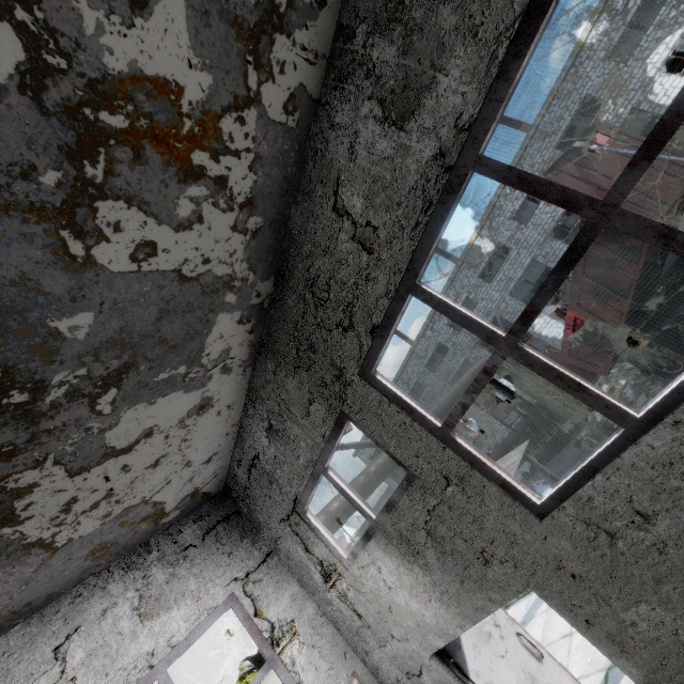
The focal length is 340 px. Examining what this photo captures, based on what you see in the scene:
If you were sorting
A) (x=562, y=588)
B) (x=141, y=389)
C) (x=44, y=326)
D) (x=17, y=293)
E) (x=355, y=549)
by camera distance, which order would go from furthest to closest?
(x=355, y=549)
(x=141, y=389)
(x=562, y=588)
(x=44, y=326)
(x=17, y=293)

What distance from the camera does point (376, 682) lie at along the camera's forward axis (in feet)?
19.6

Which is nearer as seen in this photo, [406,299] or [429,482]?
[406,299]

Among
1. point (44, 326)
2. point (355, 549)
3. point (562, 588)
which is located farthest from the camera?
point (355, 549)

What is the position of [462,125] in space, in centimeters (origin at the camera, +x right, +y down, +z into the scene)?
(105, -189, 299)

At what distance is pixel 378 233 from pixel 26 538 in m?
5.71

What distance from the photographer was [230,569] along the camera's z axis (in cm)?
661

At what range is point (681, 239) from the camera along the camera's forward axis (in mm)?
2379

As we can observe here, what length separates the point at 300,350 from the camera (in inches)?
197

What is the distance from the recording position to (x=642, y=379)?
37.2 ft

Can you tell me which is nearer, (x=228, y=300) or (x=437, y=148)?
(x=437, y=148)

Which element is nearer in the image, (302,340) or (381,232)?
(381,232)

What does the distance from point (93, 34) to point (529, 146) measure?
26.2 metres

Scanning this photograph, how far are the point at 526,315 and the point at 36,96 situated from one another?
399 centimetres

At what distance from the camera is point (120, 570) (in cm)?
606

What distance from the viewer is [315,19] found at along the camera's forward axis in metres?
3.27

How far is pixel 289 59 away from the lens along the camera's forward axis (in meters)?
3.29

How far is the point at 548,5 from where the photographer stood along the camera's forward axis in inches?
98.0

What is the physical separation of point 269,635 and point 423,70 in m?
8.38

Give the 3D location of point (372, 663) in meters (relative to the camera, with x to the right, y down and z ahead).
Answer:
(0.53, 5.56, 5.92)

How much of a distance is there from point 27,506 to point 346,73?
6.02 metres

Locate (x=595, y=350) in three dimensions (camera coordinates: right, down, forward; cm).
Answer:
(804, 25, 1084)

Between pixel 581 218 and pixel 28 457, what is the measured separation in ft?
37.1
